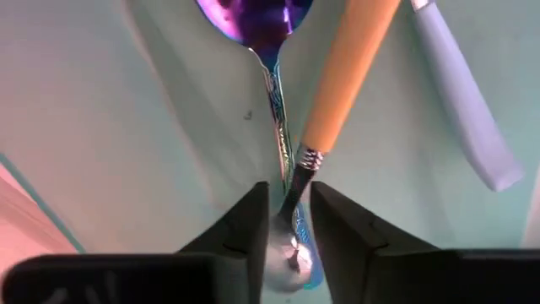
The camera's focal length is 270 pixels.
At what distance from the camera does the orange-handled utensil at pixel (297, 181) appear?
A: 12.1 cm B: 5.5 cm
A: 12.1 cm

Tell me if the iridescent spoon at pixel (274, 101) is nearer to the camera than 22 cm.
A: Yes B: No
A: Yes

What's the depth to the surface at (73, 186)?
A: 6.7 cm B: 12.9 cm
B: 12.9 cm

